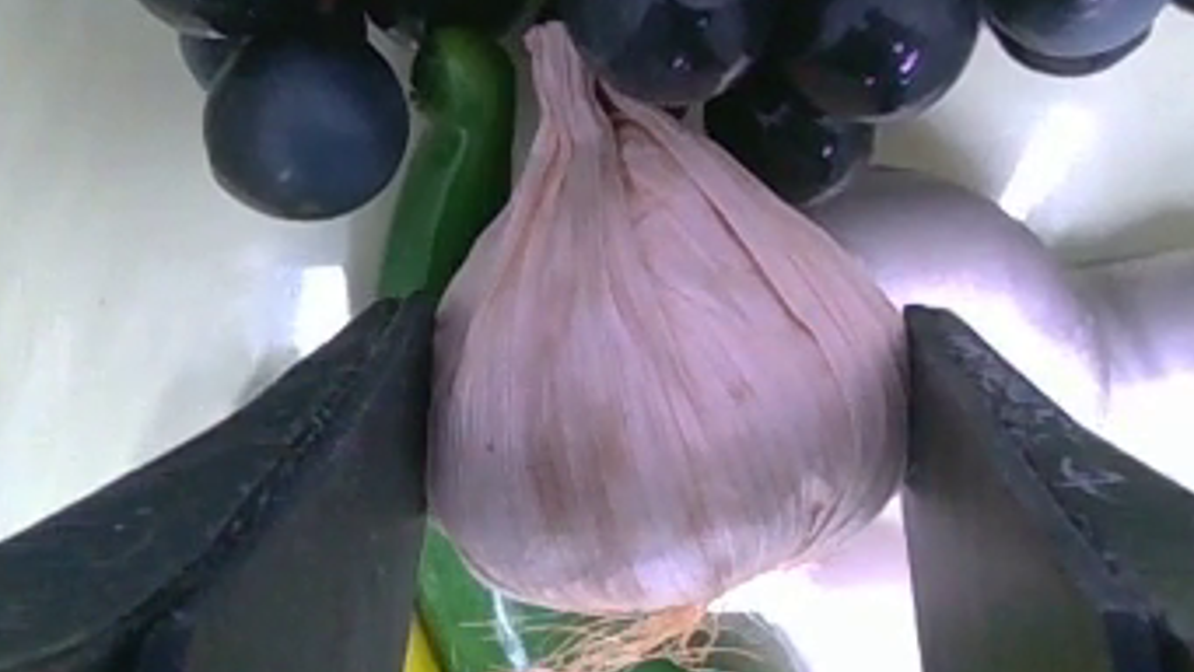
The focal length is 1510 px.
Width of the garlic bulb at (663, 337) please. That'd be about 4.2 centimetres.
What depth would a depth sensor at the camera report for the garlic bulb at (663, 337)? Close to 12.7 centimetres.
